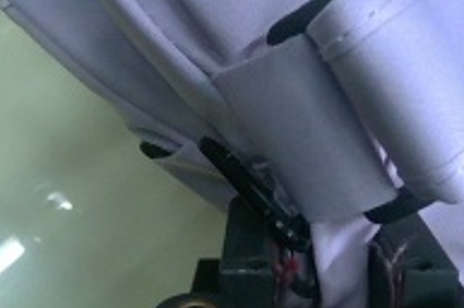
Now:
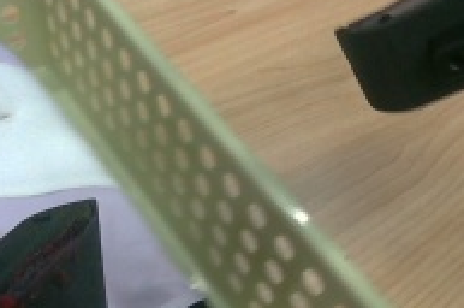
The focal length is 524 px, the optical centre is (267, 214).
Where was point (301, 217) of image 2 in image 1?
hidden
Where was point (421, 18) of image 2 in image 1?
moved
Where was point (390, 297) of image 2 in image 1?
hidden
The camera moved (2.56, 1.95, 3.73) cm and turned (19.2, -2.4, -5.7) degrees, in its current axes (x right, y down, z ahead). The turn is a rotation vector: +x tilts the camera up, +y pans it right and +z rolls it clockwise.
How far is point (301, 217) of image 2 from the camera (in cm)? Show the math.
In image 1: hidden, so can't triangulate
Depth by eye: about 16.5 cm
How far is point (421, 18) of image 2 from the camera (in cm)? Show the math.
In image 1: it moved, so can't triangulate
Depth by eye: about 10.8 cm
